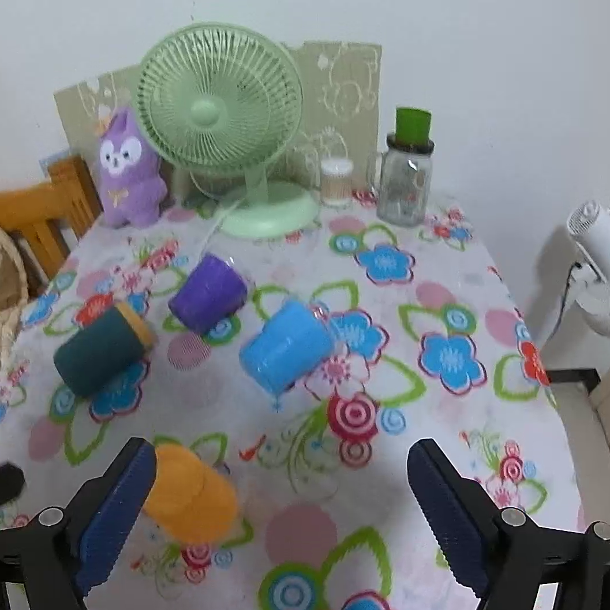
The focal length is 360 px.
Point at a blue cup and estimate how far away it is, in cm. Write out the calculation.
Location: (295, 341)
Edges: (264, 326), (311, 370)
Size in the image = sqrt((311 - 264)^2 + (370 - 326)^2) = 64 px
Real size: about 5.9 cm
Depth = focal length * real size / size in the image = 360 * 5.9 / 64 = 33.2 cm
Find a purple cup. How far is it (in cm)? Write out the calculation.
Location: (214, 292)
Edges: (181, 322), (234, 268)
Size in the image = sqrt((234 - 181)^2 + (322 - 268)^2) = 76 px
Real size: about 8.2 cm
Depth = focal length * real size / size in the image = 360 * 8.2 / 76 = 38.8 cm
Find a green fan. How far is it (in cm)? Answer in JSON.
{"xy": [218, 99], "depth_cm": 32.2}
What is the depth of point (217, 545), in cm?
25.6
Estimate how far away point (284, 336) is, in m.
0.315
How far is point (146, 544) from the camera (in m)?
0.256
